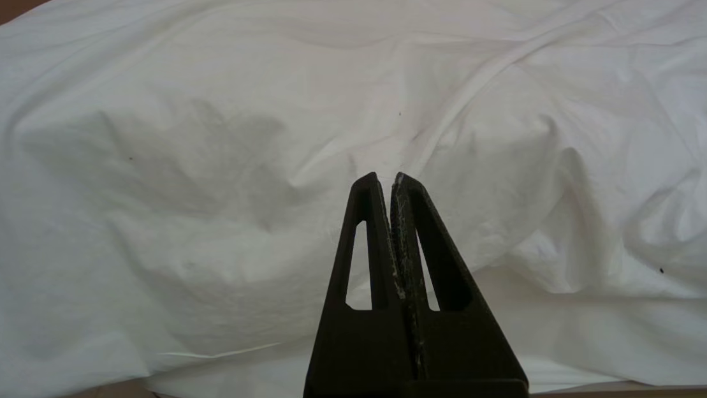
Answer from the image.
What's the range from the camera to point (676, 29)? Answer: Point (676, 29) sits about 32.7 centimeters away.
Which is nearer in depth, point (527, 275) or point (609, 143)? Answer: Point (609, 143).
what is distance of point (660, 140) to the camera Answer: It's roughly 28.5 centimeters from the lens.
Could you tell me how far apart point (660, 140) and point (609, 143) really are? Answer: Roughly 4.3 centimeters.
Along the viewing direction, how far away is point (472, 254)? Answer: It's 30.6 centimeters away.
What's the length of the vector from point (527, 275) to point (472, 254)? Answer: roughly 5.4 centimeters
